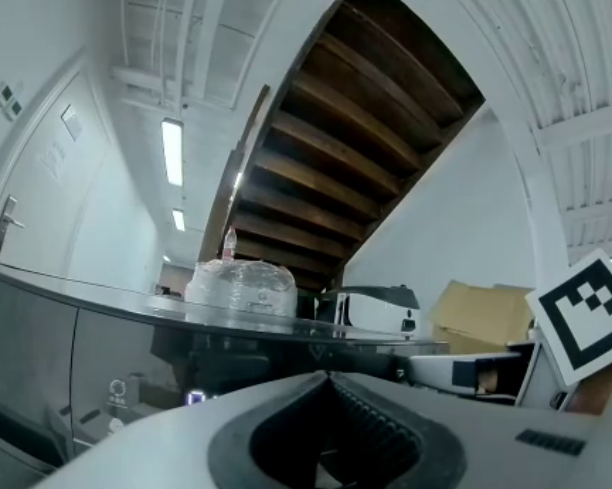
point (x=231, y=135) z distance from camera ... 83.1 inches
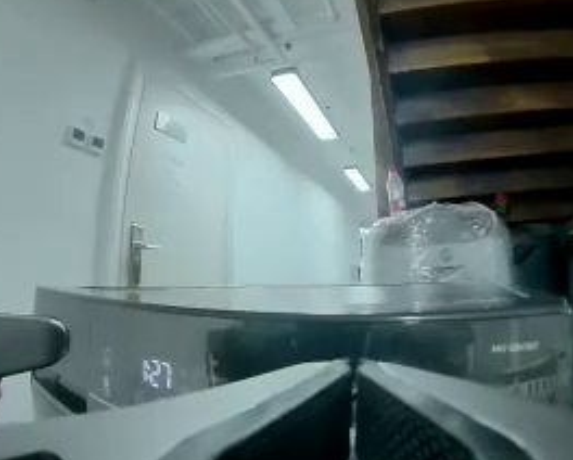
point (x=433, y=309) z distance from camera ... 6.9 inches
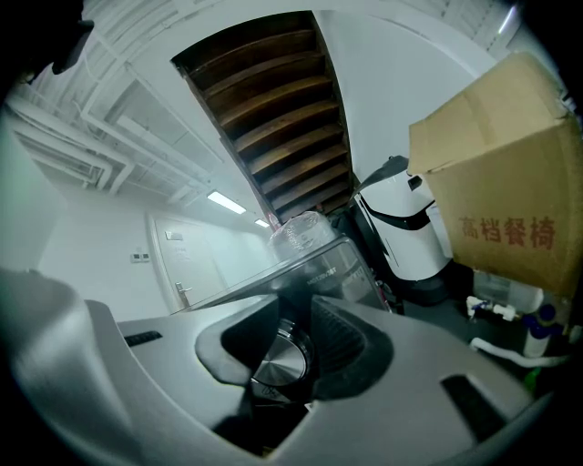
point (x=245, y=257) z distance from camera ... 127.7 inches
